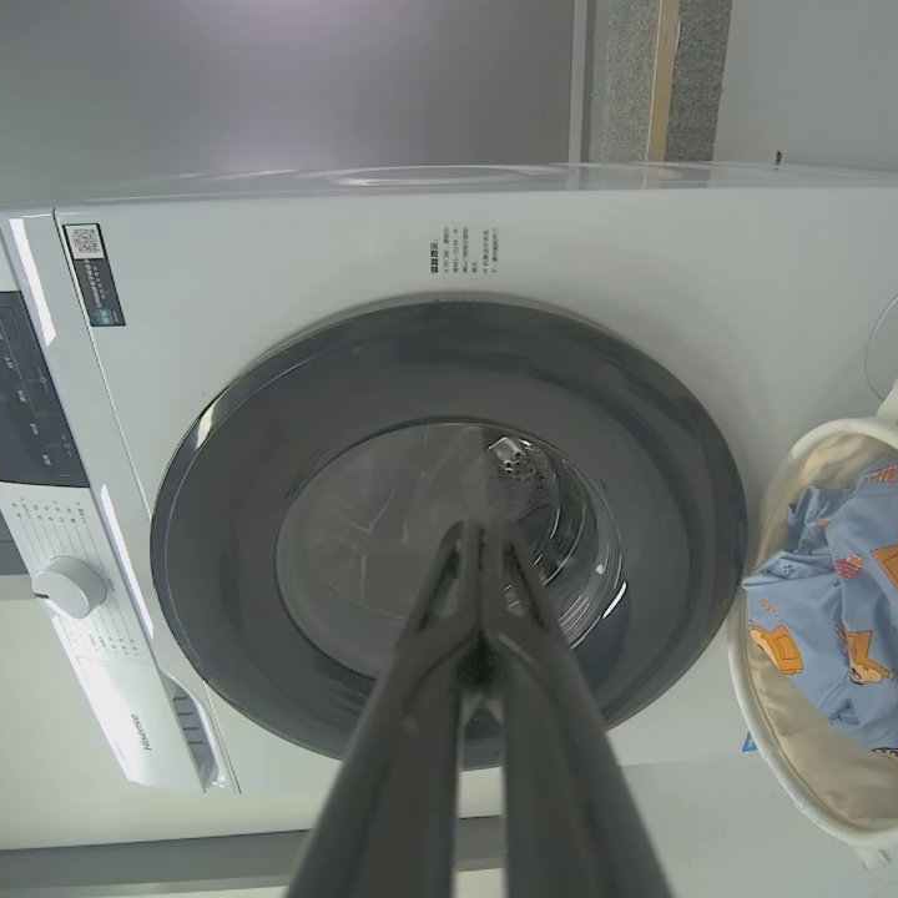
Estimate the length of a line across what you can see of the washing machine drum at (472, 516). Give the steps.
Real size: about 44.9 cm
Edges: (152, 554), (740, 485)
Apparent size = sqrt((740 - 152)^2 + (554 - 485)^2) = 592 px
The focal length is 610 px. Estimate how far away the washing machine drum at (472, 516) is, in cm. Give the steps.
Distance from the camera = focal length * real size / apparent size = 610 * 44.9 / 592 = 46.3 cm
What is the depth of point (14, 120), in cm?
118.0
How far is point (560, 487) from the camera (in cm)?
56.9
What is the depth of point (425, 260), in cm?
41.3
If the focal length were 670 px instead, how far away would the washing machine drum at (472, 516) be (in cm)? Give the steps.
Distance from the camera = focal length * real size / apparent size = 670 * 44.9 / 592 = 50.8 cm
